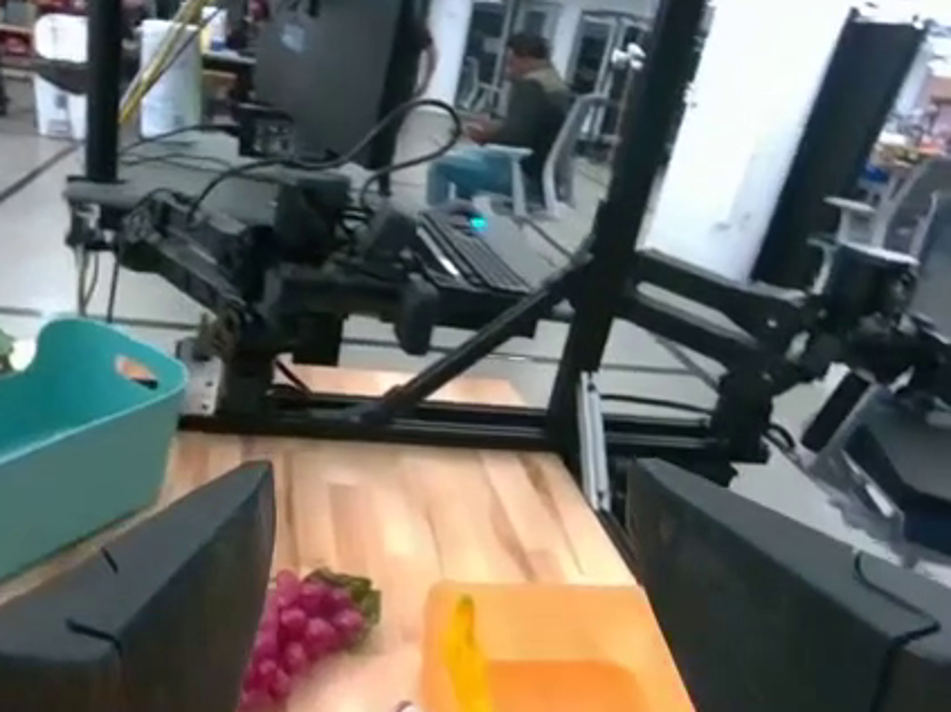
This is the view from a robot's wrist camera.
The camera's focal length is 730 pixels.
What is the full left/right, up/down, forward/back move of the jaws toward the fruit at (322, 609)?
a) right by 6 cm, up by 29 cm, forward by 33 cm
b) right by 6 cm, down by 29 cm, forward by 33 cm
c) left by 6 cm, down by 29 cm, forward by 33 cm
d) left by 6 cm, up by 29 cm, forward by 33 cm
-> c
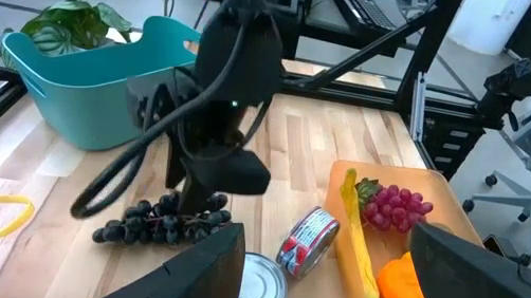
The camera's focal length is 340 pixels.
What is the full left/right, up/down, forward/back move of the jaws toward the silver can at (307, 244)?
a) left by 0 cm, up by 14 cm, forward by 23 cm
b) left by 0 cm, down by 14 cm, forward by 23 cm
-> b
